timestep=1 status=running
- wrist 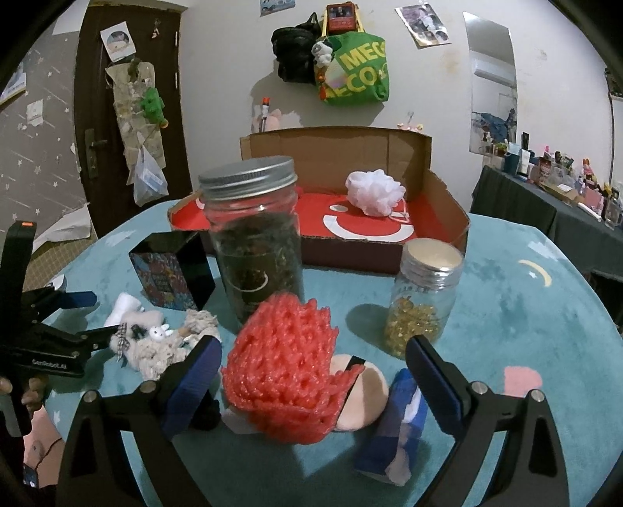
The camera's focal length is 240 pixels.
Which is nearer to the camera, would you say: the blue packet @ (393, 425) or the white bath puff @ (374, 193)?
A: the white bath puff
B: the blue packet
B
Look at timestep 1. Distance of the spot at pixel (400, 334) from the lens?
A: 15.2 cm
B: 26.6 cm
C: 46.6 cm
A
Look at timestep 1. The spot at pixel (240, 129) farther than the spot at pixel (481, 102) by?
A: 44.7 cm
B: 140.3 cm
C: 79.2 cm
A
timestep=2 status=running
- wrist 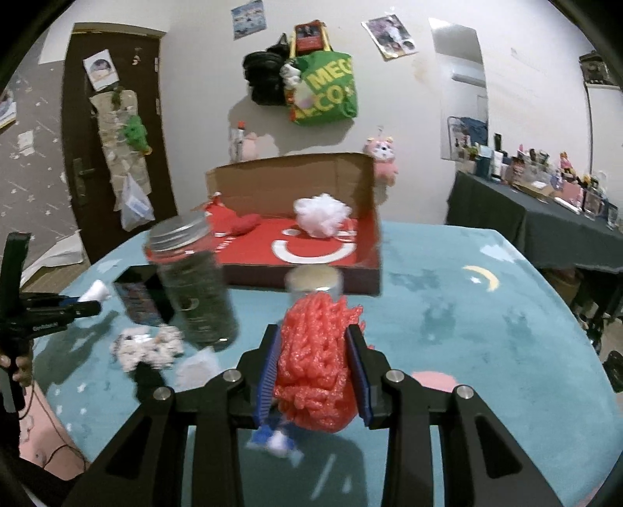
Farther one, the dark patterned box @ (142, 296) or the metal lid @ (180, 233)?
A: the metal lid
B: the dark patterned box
B
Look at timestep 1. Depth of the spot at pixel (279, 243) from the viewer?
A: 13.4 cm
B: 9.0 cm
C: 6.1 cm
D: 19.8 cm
A
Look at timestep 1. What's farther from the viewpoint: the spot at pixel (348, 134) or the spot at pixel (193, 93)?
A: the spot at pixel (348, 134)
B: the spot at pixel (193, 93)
B
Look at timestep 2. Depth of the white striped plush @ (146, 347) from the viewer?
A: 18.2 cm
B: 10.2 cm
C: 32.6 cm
A
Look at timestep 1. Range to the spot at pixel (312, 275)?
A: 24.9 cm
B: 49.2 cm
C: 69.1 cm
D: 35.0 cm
A
